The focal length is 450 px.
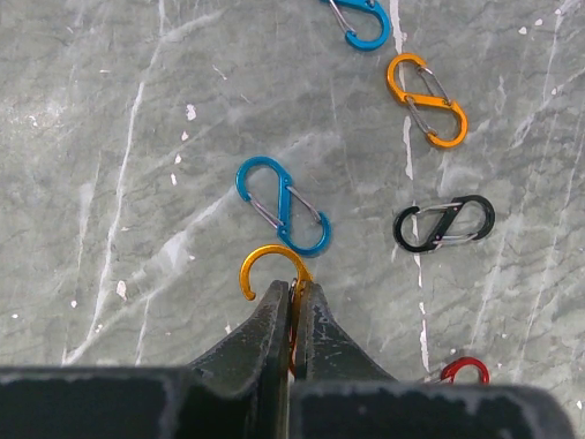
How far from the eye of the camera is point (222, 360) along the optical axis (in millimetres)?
83

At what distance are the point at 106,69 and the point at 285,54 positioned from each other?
0.257 ft

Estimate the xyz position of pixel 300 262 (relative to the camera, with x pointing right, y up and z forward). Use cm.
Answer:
(0.4, -1.9, 20.3)

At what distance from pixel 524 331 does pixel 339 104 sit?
147 millimetres

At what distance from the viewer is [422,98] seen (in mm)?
215

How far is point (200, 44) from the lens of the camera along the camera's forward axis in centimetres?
20.7

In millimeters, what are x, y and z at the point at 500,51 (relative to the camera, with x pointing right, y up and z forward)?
(106, 86, 227)

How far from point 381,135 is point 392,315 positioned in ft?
0.283

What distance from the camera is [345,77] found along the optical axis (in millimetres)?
215

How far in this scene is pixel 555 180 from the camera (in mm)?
228

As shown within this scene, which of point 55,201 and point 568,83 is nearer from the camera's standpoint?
point 55,201

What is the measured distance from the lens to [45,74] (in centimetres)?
19.7

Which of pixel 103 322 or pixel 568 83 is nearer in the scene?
pixel 103 322

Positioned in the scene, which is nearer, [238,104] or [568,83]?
[238,104]

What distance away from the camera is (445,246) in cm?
21.8

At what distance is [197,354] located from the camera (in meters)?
0.200

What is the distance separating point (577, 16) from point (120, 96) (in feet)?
0.771

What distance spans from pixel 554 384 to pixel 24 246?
26.0cm

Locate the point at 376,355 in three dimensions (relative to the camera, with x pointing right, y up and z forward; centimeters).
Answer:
(4.0, -6.5, 21.0)

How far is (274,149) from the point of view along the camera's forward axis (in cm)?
20.9

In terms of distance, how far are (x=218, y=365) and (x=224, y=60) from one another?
16.2 cm
